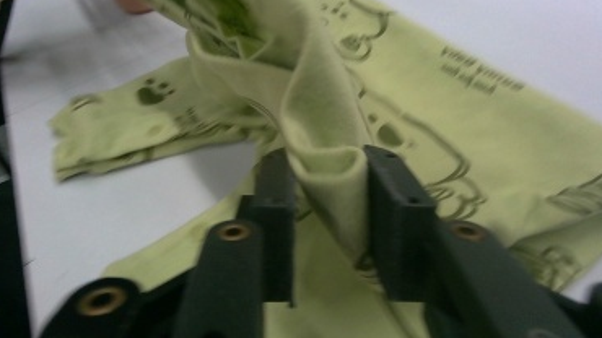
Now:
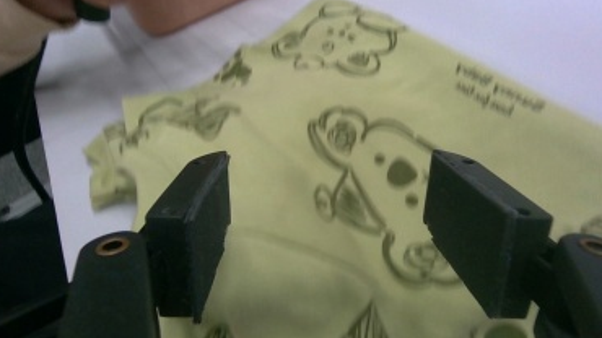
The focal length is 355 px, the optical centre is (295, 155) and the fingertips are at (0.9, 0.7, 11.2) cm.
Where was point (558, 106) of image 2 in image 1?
[537, 88]
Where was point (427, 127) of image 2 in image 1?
[413, 105]
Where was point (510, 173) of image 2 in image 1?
[489, 147]
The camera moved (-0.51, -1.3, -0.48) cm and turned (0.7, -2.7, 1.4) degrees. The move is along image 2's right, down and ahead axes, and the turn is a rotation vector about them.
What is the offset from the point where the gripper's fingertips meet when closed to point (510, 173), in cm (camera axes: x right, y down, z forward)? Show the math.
In image 1: (489, 147)
Lens distortion: small
With the camera's turn undone = (489, 147) rotated by (-0.7, 2.7, -1.4) degrees = (511, 146)
Shift in y = 146 - 173 = -27 px
Pixels from centre = 146 - 155 = -9 px
Depth = (focal length * move down - pixels from centre * move ahead) / shift = (355 * (-1.3) - (-9) * (-0.48)) / (-27) = (-461.5 - 4.32) / (-27) = -465.82 / (-27) = 17.3 cm
Right of the camera = (x - centre x) * depth / focal length = (510 - 295) * 17.3 / 355 = 10.5 cm
Down from the camera = (y - centre y) * depth / focal length = (173 - 155) * 17.3 / 355 = 0.9 cm
From the fingertips = (right, down, depth) - fingertips = (10.5, 0.9, 17.3) - (0.9, 0.7, 11.2) = (9.6, 0.2, 6.1) cm
Between the fingers? no
